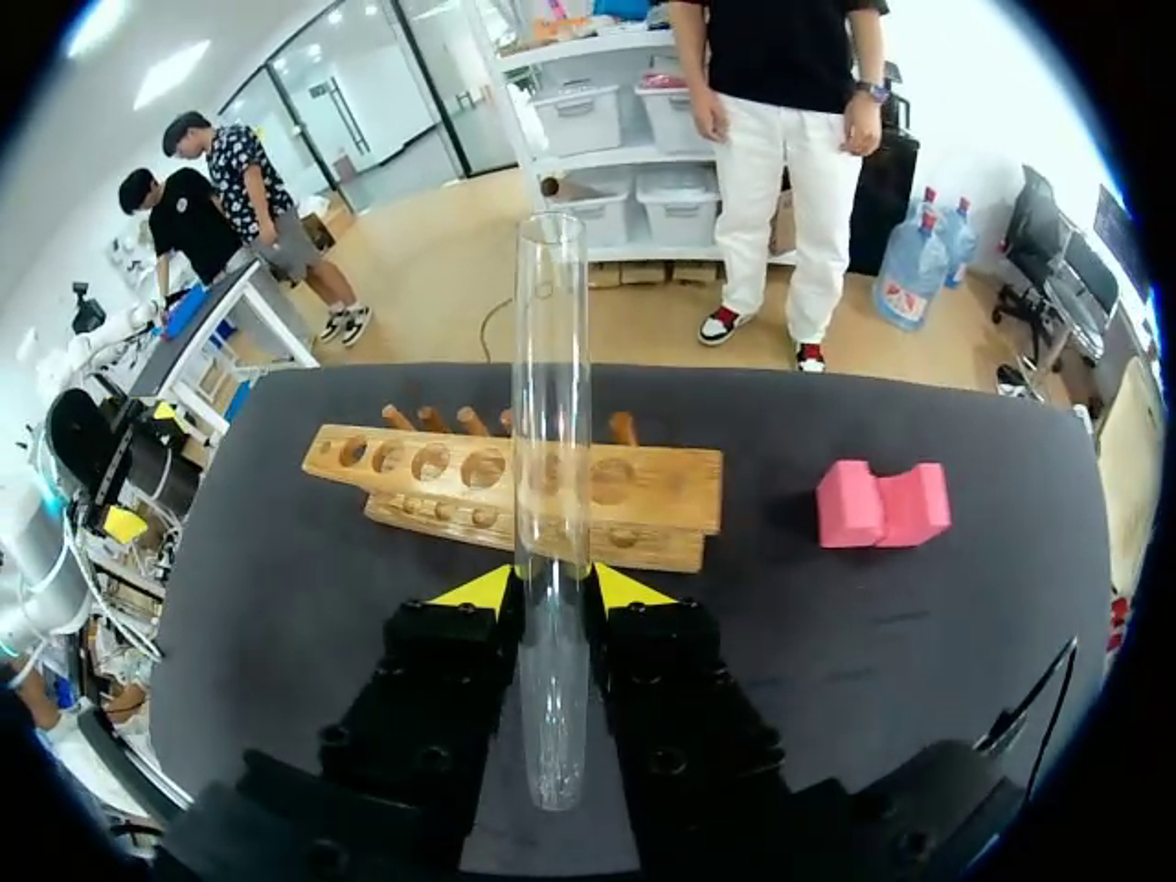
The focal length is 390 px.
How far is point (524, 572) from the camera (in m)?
0.10
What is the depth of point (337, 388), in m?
0.38
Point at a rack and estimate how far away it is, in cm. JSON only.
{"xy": [407, 467], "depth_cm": 18.8}
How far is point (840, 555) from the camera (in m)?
0.18
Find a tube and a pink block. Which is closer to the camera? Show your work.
Tube: at (550, 368), depth ≈ 10.3 cm
Pink block: at (873, 506), depth ≈ 16.6 cm
Comparison: 10.3 < 16.6
Closer to the camera: tube
